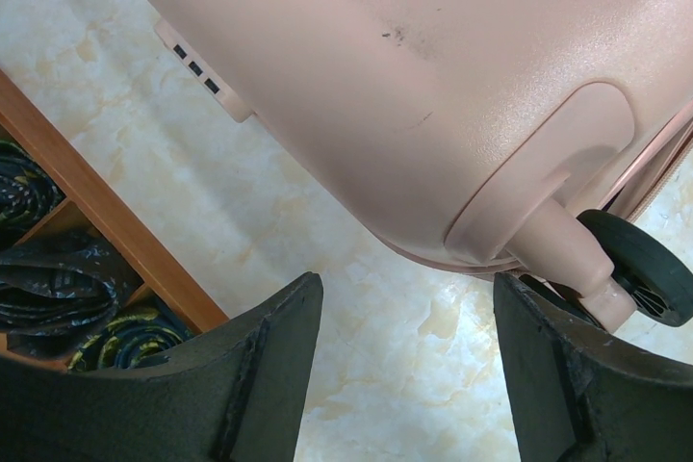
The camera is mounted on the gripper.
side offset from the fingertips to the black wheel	7.9 centimeters to the right
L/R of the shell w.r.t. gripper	right
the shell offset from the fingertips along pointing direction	3.0 centimeters
